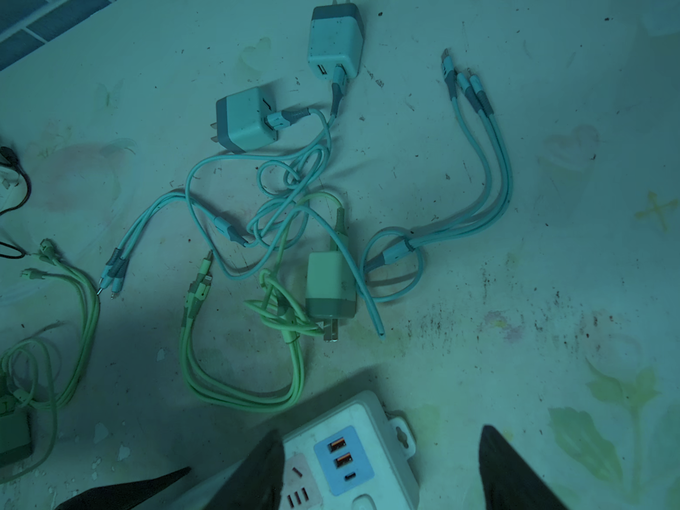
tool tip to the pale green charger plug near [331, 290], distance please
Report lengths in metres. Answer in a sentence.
The gap between the jaw tips and the pale green charger plug near [331, 290] is about 0.122 meters.
